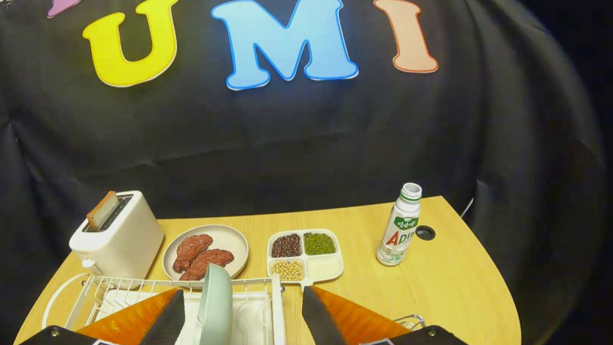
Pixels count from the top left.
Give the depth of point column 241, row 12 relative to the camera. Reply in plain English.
Estimated at 0.487m.
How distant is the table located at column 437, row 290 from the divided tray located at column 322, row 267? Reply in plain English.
roughly 0.260m
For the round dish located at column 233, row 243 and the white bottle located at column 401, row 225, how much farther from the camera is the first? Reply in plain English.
Around 0.114m deeper.
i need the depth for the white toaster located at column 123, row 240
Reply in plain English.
0.358m.
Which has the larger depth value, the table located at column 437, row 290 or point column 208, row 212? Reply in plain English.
Point column 208, row 212 lies farther out.
